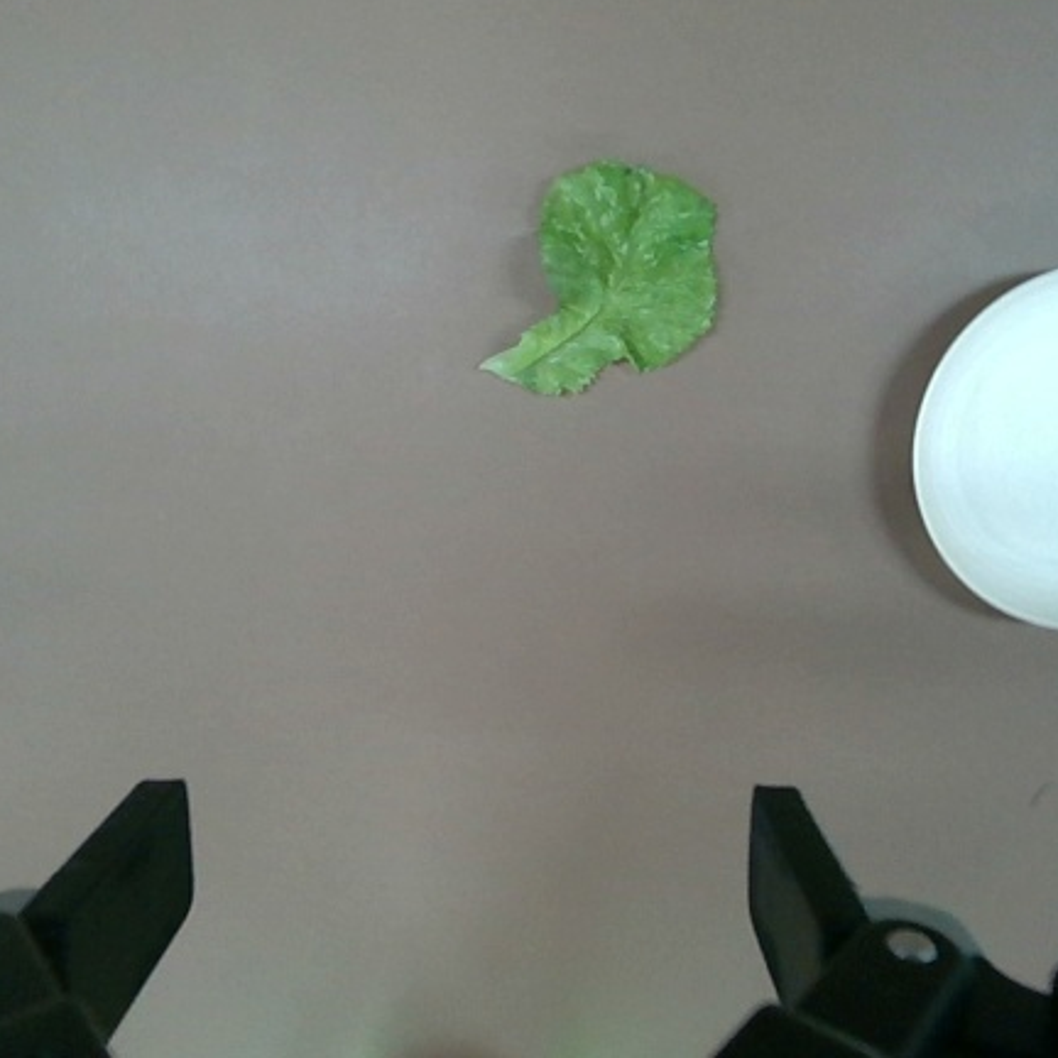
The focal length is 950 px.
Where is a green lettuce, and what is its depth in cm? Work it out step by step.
Pixel: (623, 231)
Opposite edges: (579, 390), (661, 175)
Apparent size = √((661 - 579)² + (390 - 175)²) = 230 px
Real size ≈ 14.1 cm
Distance from the camera = focal length · real size / apparent size = 950 · 14.1 / 230 = 58.2 cm
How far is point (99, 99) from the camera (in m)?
0.597
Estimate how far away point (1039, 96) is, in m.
0.572
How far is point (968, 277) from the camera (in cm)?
58.9
